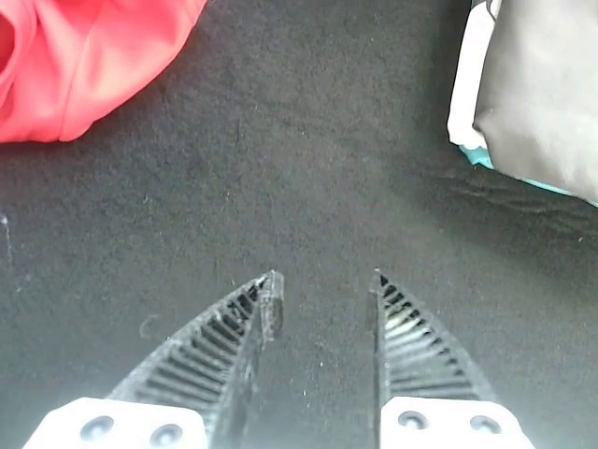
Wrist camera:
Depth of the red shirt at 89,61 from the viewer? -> 21.6 cm
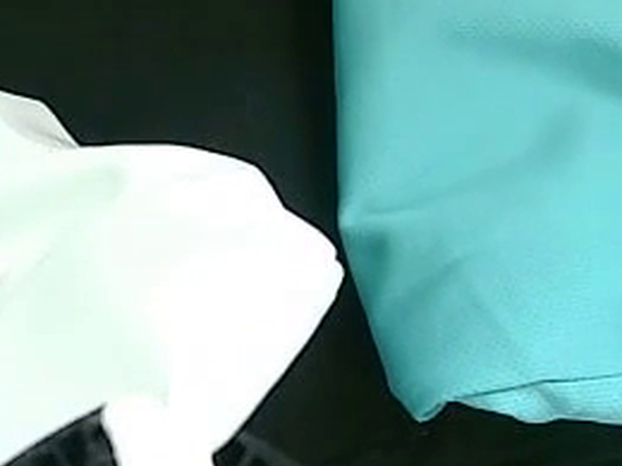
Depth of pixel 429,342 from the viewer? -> 24.4 cm
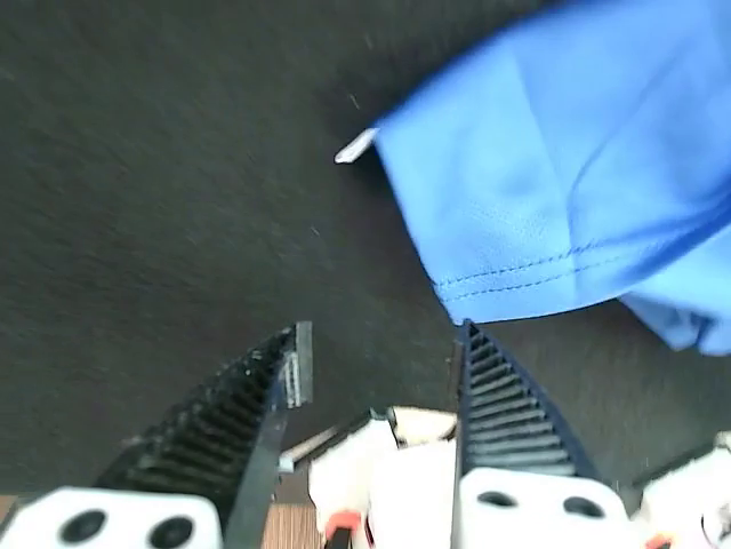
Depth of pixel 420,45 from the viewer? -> 19.8 cm
